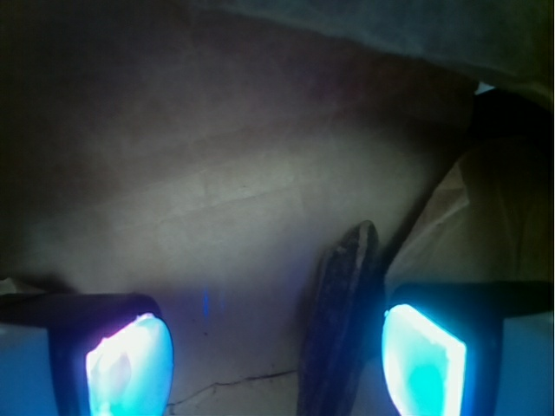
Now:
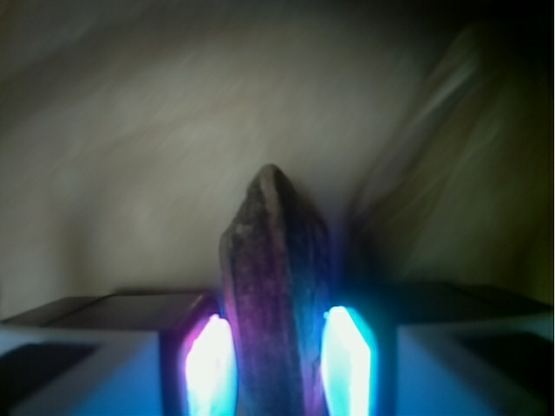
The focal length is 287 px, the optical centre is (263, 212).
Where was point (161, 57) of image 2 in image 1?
[238, 153]
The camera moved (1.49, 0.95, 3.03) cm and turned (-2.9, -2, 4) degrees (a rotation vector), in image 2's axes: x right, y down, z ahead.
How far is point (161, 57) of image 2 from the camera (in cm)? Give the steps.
Match in image 1: (238, 153)
Lens distortion: small
Corrected for the turn = (238, 153) rotated by (2.9, 2, -4) degrees = (243, 139)
Parallax in x = 243 - 161 = 82 px
Pixels from centre = 243 - 263 = -20 px
Depth = (focal length * move right - pixels from centre * move ahead) / parallax = (287 * 1.49 - (-20) * 3.03) / 82 = (427.63 - (-60.6)) / 82 = 488.23 / 82 = 6.0 cm
